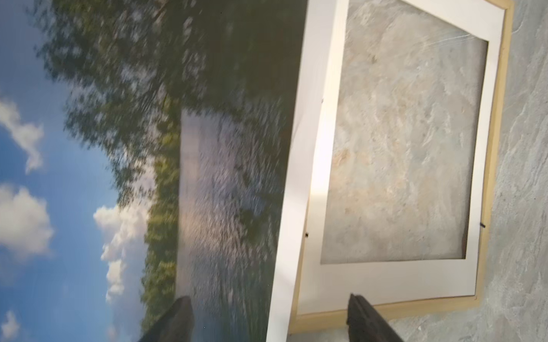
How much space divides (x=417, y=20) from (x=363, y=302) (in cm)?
37.1

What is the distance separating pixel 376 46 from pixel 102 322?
387 millimetres

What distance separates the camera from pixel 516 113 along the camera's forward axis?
440 millimetres

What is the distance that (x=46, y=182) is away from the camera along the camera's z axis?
7.63 inches

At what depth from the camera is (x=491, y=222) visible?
17.06 inches

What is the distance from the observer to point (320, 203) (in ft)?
0.968

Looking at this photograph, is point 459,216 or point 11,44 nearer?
point 11,44

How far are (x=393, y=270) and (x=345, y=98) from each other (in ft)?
0.733

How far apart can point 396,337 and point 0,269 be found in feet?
0.862

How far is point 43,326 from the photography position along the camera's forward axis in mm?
200

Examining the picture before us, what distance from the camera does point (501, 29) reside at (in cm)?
40.6

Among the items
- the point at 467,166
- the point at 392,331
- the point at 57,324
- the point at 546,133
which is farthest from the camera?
the point at 546,133

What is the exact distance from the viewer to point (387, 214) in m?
0.339

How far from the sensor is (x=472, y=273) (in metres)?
0.421

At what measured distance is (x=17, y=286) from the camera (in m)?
0.192

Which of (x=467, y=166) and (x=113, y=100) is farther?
(x=467, y=166)

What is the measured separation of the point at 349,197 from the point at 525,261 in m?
0.432

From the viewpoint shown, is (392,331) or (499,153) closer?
(392,331)

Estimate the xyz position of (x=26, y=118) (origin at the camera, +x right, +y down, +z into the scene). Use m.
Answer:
(-0.183, -0.037, 0.186)

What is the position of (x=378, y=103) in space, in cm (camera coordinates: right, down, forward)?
(13.0, -7.8, 31.8)

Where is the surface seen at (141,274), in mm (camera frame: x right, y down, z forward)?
(-116, 84, 226)

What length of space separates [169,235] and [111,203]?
0.054 meters

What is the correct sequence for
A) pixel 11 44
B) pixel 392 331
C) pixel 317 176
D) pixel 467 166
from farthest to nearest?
pixel 467 166 > pixel 317 176 > pixel 11 44 > pixel 392 331
